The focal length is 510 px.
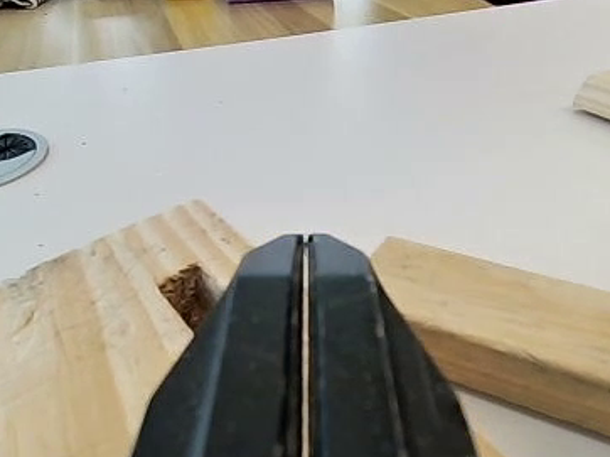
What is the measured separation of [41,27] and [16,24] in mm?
37

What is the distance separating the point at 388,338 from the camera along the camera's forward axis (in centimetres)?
6.7

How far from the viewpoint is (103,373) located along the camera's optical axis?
4.76 inches

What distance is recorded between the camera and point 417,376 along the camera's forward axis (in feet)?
0.207

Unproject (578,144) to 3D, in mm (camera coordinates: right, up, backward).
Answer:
(134, 42, -253)

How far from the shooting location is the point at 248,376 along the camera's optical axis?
0.204 ft

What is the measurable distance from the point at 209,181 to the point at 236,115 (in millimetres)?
67

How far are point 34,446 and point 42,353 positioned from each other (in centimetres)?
2.6

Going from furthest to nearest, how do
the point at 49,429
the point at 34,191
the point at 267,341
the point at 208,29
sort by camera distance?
the point at 208,29 > the point at 34,191 > the point at 49,429 > the point at 267,341

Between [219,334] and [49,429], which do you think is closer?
[219,334]

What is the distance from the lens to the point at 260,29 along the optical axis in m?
0.468

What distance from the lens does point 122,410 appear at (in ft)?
0.368

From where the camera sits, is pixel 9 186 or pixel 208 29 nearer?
pixel 9 186

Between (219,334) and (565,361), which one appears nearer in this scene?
(219,334)

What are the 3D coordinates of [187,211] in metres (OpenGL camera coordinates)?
(-0.041, 0.006, -0.176)

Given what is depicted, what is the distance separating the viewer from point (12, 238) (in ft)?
0.662

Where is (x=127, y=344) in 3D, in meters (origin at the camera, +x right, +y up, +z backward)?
(-0.045, -0.029, -0.128)

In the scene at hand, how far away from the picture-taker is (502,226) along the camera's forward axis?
20.4 centimetres

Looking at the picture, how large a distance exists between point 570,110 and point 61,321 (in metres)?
0.272

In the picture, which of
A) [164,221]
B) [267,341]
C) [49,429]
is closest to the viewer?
[267,341]

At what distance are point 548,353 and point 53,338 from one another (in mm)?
125

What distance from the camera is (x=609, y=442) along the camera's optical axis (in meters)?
0.134

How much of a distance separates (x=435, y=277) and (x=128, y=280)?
9.0cm
